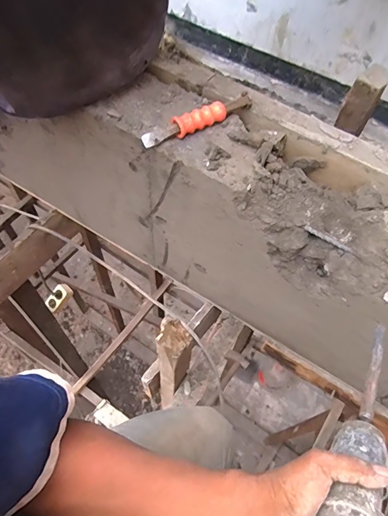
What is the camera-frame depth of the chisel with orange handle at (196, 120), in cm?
61.3
